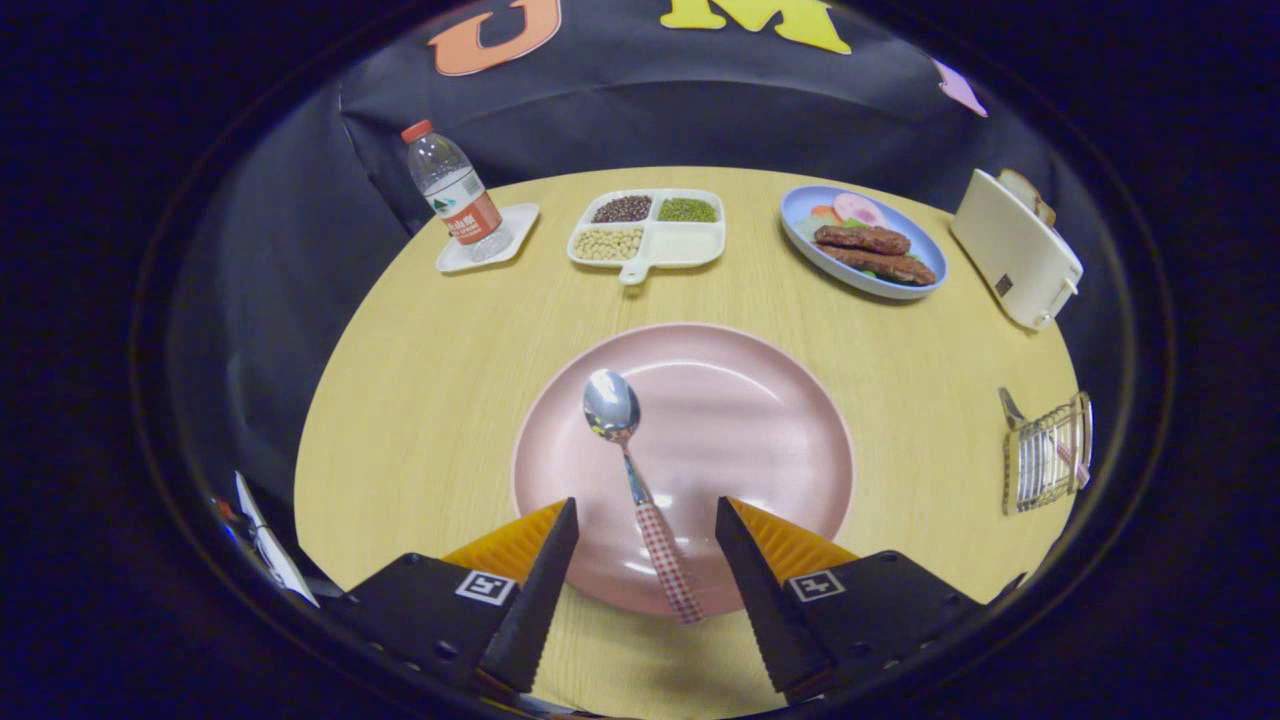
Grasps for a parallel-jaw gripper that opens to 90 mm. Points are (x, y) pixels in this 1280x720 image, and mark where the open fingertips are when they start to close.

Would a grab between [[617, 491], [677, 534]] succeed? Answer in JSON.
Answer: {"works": false, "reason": "finger_hits_object"}

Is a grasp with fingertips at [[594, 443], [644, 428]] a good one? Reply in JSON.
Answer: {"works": false, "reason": "misses"}

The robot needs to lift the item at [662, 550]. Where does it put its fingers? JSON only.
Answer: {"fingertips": [[617, 517], [672, 500]]}

